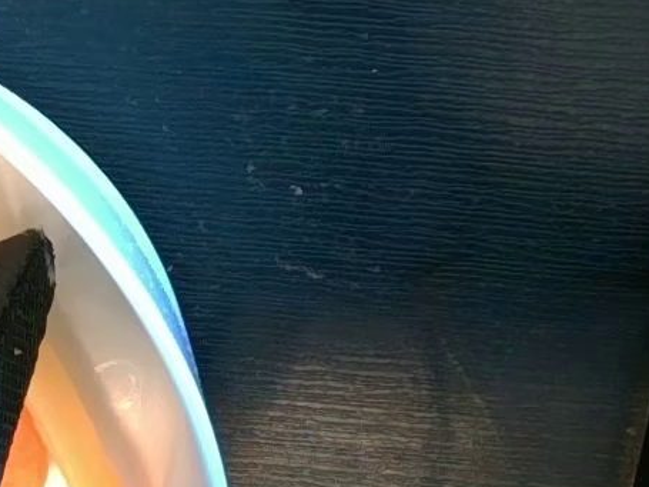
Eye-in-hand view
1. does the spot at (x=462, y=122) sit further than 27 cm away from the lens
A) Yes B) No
B)
